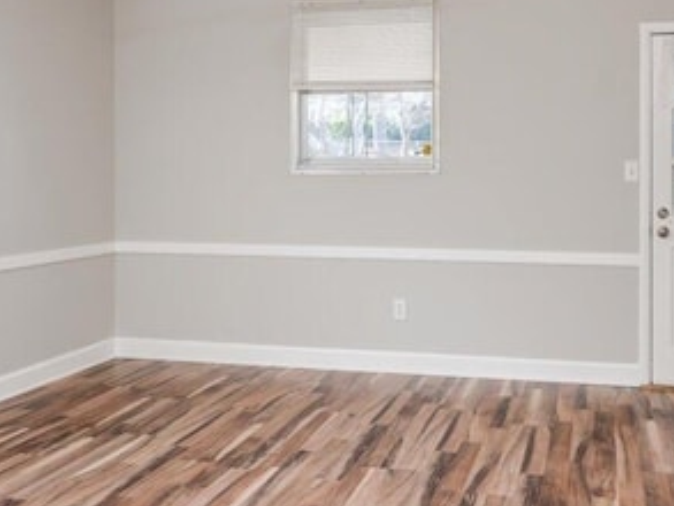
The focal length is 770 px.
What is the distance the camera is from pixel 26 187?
4.38 m

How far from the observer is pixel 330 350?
189 inches

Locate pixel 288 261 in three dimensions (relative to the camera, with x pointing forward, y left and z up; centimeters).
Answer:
(484, 29, -4)

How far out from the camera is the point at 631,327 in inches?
169

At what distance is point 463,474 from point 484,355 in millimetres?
1449

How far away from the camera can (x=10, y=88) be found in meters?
4.21

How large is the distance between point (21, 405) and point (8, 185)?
3.78 feet

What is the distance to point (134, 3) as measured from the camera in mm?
4971

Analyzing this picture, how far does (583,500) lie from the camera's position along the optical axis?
114 inches

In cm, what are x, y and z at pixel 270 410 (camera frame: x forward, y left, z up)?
(403, 32, -78)

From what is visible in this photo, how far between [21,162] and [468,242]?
8.33 feet

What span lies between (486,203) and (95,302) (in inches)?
98.9

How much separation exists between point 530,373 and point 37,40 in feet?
11.1

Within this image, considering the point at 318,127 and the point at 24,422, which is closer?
the point at 24,422

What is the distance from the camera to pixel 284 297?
15.9 feet

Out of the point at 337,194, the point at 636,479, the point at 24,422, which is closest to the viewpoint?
the point at 636,479

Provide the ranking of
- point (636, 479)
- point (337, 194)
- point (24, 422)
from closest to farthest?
point (636, 479) < point (24, 422) < point (337, 194)

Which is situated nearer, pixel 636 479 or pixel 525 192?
pixel 636 479

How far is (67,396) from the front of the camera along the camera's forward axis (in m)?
4.34

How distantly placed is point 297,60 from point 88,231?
1.67 metres

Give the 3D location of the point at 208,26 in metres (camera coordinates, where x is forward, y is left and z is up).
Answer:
(4.85, 0.81, 1.45)

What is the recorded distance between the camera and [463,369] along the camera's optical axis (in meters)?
4.57
